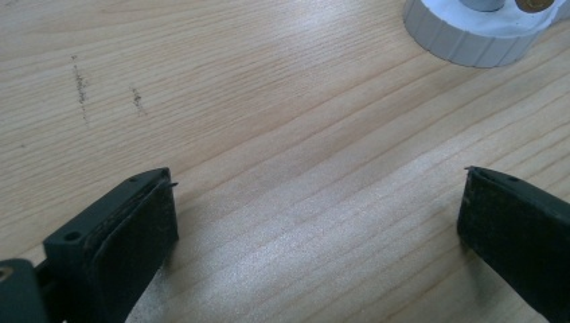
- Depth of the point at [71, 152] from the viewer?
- about 4.3 inches
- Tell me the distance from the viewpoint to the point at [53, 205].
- about 4.0 inches
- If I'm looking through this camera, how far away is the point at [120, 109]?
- about 4.7 inches
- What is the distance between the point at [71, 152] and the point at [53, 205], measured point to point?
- about 0.8 inches
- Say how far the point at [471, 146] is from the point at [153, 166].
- about 4.7 inches
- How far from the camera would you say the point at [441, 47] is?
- about 5.0 inches
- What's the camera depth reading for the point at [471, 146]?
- about 4.3 inches
